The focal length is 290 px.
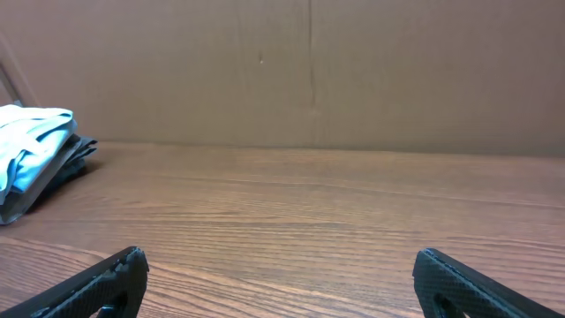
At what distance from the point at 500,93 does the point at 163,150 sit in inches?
28.25

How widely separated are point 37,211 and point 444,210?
66.8cm

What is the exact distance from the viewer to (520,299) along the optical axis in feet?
0.198

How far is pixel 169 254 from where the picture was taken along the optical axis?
0.372 metres

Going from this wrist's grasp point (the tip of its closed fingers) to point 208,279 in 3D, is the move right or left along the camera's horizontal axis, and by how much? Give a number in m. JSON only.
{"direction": "left", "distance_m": 0.082}

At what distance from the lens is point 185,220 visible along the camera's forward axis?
43.9 centimetres

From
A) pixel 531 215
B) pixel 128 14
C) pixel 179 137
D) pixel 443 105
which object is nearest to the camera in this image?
pixel 531 215

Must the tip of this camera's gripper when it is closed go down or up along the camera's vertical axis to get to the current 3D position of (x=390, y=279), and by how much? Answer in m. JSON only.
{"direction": "down", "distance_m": 0.098}

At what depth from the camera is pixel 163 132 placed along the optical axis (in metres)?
0.739

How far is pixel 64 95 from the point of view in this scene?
77.5 centimetres

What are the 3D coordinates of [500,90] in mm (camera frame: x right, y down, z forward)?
(384, -117, 494)

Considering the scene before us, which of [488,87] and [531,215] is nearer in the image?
[531,215]

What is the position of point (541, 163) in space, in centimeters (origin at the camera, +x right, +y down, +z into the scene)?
(46.1, 1.1, 49.9)

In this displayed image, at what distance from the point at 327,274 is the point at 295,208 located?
0.136m

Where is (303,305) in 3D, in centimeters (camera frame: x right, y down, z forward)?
(2.4, 15.0, 29.0)

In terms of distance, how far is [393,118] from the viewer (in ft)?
1.864

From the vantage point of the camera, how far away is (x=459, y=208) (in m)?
0.409

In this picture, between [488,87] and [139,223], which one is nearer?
[139,223]

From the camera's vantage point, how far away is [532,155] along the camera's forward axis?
532 mm

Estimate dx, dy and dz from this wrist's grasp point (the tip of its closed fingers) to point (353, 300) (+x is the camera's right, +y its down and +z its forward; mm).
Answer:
(75, 111, 195)

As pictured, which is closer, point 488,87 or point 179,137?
point 488,87

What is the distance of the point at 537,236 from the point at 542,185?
0.480 ft

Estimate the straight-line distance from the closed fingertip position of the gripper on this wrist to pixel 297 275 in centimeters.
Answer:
25.3

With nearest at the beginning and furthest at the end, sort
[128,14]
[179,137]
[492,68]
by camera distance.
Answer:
[492,68], [128,14], [179,137]

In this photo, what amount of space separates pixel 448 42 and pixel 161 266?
557 millimetres

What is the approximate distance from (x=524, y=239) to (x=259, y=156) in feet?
1.506

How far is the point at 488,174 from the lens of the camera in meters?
0.486
